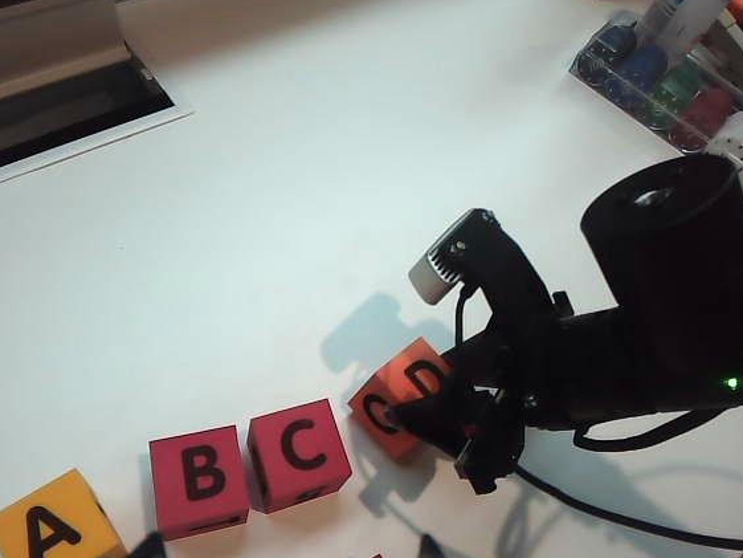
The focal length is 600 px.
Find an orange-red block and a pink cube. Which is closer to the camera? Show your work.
Orange-red block: at (412, 374), depth ≈ 39.2 cm
Pink cube: at (198, 467), depth ≈ 34.9 cm
Depths: 34.9 < 39.2
Answer: pink cube
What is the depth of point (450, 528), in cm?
41.0
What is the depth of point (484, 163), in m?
0.58
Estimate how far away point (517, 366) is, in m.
0.32
